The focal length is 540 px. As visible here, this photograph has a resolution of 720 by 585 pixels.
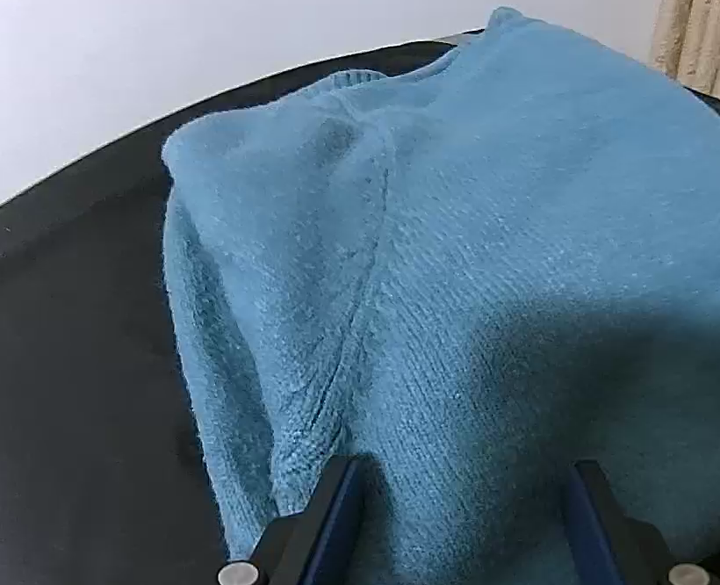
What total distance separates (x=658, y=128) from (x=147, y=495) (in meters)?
0.215

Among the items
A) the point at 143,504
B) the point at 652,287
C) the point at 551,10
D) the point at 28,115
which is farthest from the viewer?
the point at 551,10

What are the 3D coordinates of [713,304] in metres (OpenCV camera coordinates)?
(0.095, 0.002, 0.125)

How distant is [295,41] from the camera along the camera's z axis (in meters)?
0.820

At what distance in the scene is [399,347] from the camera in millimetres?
115

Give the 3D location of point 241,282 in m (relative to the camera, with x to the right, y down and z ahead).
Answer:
(-0.028, -0.003, 0.127)

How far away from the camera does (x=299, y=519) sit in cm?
8.8

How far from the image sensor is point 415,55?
1.400ft

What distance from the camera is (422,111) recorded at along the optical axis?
205mm

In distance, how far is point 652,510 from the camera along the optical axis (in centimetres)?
10.4

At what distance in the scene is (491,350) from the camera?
11.3 centimetres

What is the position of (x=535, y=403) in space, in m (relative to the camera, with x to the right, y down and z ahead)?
(0.037, 0.023, 0.109)

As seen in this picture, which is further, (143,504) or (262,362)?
(143,504)

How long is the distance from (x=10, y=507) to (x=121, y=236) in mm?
152

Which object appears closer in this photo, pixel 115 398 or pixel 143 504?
pixel 143 504

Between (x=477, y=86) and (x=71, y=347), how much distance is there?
0.205 meters

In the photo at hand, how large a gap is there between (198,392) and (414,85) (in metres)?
0.167

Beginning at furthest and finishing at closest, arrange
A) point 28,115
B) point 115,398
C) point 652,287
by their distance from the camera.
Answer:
point 28,115 → point 115,398 → point 652,287

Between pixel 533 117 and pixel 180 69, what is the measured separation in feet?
2.499

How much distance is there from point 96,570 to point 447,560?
4.57 inches

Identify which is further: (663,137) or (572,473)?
(663,137)

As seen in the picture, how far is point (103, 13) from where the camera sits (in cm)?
68.5

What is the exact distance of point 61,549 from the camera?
14.5 centimetres
